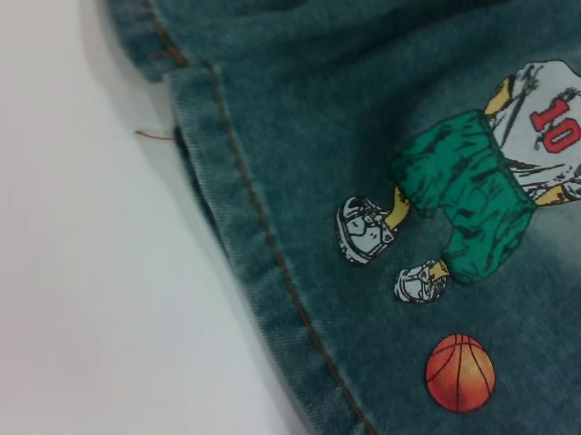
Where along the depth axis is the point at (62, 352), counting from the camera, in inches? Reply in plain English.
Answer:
It's roughly 6.6 inches from the lens.
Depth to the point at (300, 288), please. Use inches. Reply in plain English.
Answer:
It's roughly 7.4 inches from the lens.
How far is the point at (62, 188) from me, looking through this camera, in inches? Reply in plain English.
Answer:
Close to 6.9 inches.
